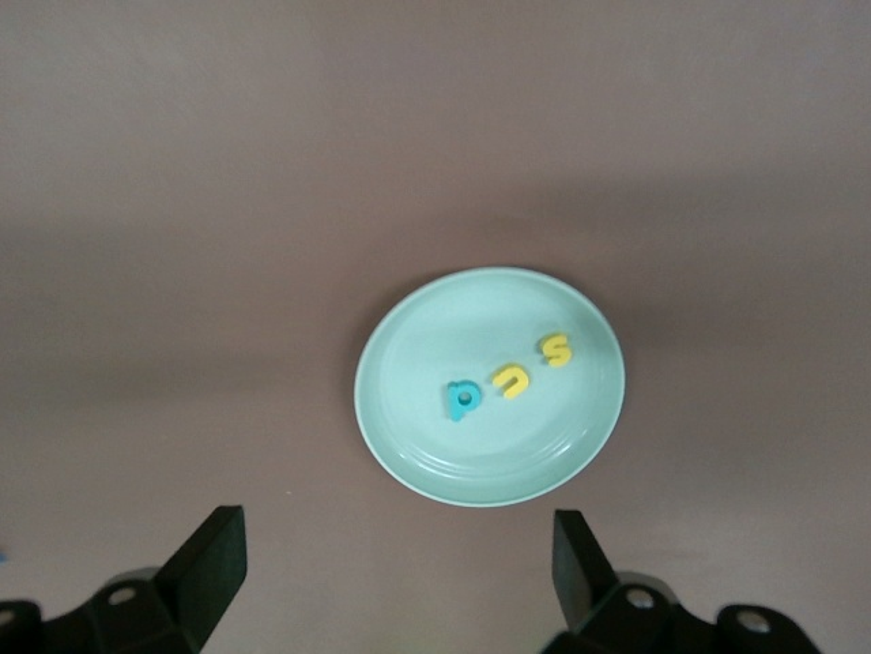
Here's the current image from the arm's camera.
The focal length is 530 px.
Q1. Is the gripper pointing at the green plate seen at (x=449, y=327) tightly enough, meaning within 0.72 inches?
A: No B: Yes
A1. A

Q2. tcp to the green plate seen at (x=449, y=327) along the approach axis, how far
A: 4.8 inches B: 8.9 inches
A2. B

